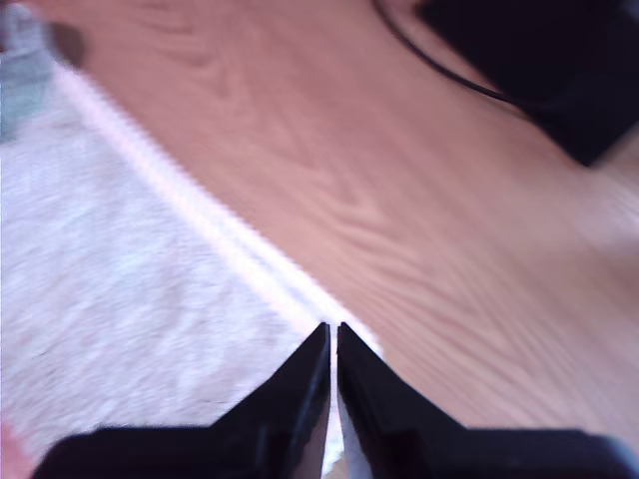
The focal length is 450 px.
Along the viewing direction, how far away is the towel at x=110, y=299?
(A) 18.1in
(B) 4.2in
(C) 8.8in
(C) 8.8in
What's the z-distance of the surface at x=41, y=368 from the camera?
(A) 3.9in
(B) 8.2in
(B) 8.2in
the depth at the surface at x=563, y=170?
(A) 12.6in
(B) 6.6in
(A) 12.6in
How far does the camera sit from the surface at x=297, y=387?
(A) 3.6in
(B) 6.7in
(A) 3.6in
